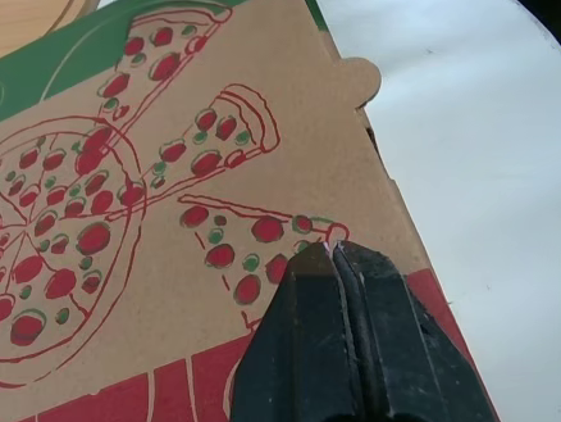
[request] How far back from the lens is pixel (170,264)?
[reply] It's roughly 12.1 centimeters from the lens.
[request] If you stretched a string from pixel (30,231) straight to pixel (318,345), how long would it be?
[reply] Estimated: 11.4 centimeters.
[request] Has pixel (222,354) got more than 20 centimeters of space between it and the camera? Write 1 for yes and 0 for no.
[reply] 0
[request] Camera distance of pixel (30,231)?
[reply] It's about 14.7 centimeters away.
